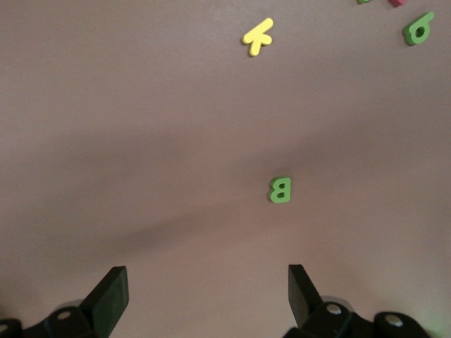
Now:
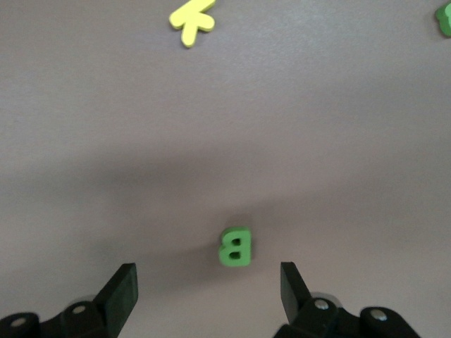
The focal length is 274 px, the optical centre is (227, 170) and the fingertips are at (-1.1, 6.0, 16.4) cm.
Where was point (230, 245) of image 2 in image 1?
[278, 188]
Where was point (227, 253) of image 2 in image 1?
[276, 194]
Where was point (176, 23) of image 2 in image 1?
[247, 41]
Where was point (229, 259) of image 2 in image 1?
[277, 198]
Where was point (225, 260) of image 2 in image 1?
[274, 198]
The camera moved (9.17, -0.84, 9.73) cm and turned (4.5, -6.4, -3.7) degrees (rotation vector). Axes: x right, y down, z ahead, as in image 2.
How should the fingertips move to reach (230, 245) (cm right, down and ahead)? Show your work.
Match in image 1: (278, 188)
Lens distortion: small
Without the rotation = (278, 188) rotated by (-4.5, 6.4, 3.7) degrees = (309, 215)
Shift in x = 309 - 230 = 79 px
Pixels from centre = 309 - 227 = 82 px
Depth = (focal length · move right - pixels from centre · move ahead) / shift = (274 · 9.17 - 82 · 9.73) / 79 = (2512.58 - 797.86) / 79 = 1714.72 / 79 = 21.7 cm
Right of the camera = (x - centre x) · depth / focal length = (230 - 227) · 21.7 / 274 = 0.2 cm
Down from the camera = (y - centre y) · depth / focal length = (245 - 170) · 21.7 / 274 = 5.9 cm
From the fingertips = (right, down, depth) - fingertips = (0.2, 5.9, 21.7) - (-1.1, 6.0, 16.4) = (1.3, -0.1, 5.3) cm
Between the fingers? no
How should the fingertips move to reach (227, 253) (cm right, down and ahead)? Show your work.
Match in image 1: (276, 194)
Lens distortion: small
Without the rotation = (276, 194) rotated by (-4.5, 6.4, 3.7) degrees = (307, 221)
Shift in x = 307 - 227 = 80 px
Pixels from centre = 307 - 227 = 80 px
Depth = (focal length · move right - pixels from centre · move ahead) / shift = (274 · 9.17 - 80 · 9.73) / 80 = (2512.58 - 778.4) / 80 = 1734.18 / 80 = 21.7 cm
Right of the camera = (x - centre x) · depth / focal length = (227 - 227) · 21.7 / 274 = 0.0 cm
Down from the camera = (y - centre y) · depth / focal length = (253 - 170) · 21.7 / 274 = 6.6 cm
From the fingertips = (right, down, depth) - fingertips = (0.0, 6.6, 21.7) - (-1.1, 6.0, 16.4) = (1.1, 0.6, 5.3) cm
Between the fingers? no
